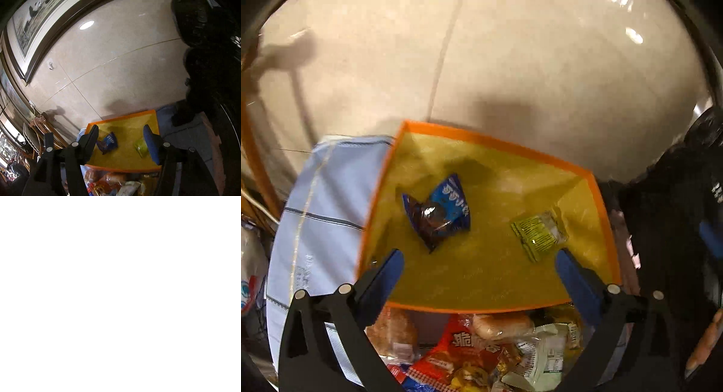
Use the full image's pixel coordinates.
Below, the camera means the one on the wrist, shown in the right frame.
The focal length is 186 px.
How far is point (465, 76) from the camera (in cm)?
22.6
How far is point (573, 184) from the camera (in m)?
0.332
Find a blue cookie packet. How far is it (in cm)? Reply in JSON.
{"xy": [440, 214], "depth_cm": 26.5}
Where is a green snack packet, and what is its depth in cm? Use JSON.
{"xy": [537, 234], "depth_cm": 32.0}
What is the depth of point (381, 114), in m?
0.273
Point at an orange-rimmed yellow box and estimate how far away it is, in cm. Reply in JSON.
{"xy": [497, 280], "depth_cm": 26.0}
